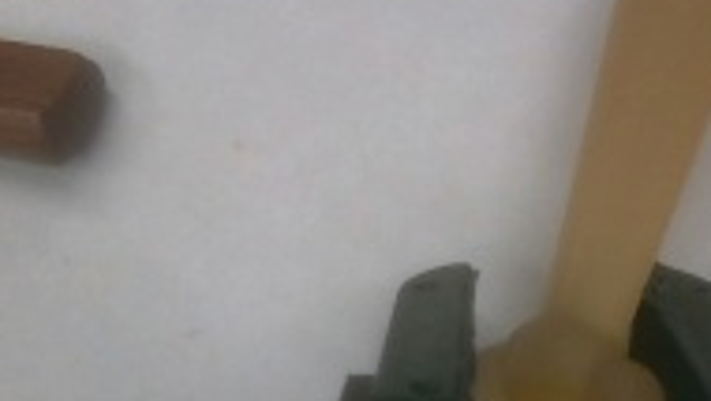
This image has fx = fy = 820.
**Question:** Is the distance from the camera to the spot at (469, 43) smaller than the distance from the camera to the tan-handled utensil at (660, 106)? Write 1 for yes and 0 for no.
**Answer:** 0

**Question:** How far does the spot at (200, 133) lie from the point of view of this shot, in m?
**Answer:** 0.125 m or so.

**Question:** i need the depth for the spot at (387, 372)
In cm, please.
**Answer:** It's 7.4 cm away.

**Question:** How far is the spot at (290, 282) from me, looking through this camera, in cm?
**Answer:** The spot at (290, 282) sits about 11.7 cm away.

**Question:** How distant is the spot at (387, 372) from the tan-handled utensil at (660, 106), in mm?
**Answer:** Estimated: 38 mm.

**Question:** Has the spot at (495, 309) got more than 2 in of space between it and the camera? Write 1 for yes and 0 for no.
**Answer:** 1

